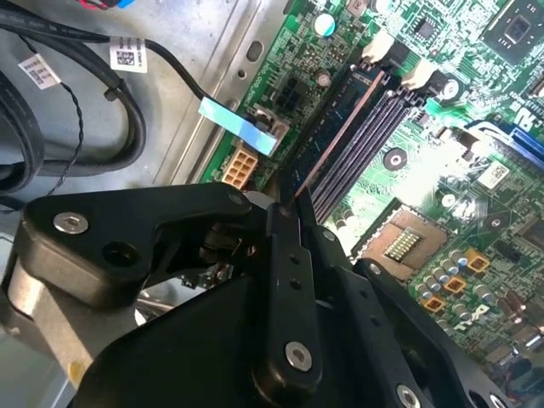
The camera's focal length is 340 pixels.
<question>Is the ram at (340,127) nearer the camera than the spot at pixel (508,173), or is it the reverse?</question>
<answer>The ram at (340,127), it seems.</answer>
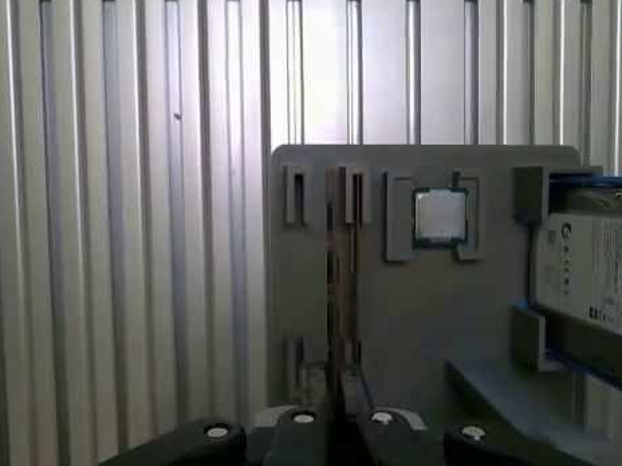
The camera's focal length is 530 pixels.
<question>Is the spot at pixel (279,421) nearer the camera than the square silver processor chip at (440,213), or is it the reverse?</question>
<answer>The spot at pixel (279,421), it seems.</answer>
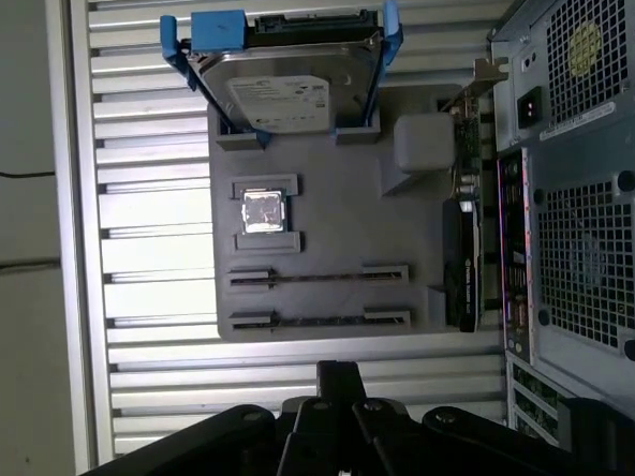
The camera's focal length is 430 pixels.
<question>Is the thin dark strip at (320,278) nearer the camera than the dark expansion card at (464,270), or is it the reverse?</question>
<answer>The dark expansion card, it seems.</answer>
